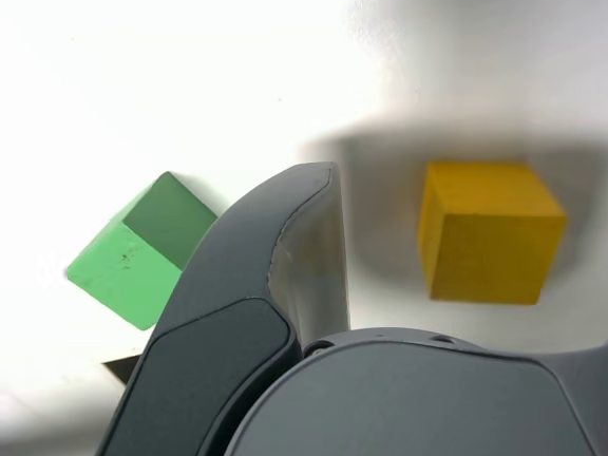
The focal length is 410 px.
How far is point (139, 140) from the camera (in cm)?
16.9
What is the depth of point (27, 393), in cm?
26.6
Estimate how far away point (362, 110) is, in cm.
15.8
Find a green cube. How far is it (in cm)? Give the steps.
Pixel: (130, 267)
Opposite edges: (103, 303), (198, 200)
Span in the image = sqrt((198 - 103)^2 + (303 - 200)^2) = 140 px
Actual span: about 5.5 cm
Distance = focal length * actual span / span in the image = 410 * 5.5 / 140 = 16.1 cm
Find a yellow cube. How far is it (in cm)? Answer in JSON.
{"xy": [491, 220], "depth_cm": 13.0}
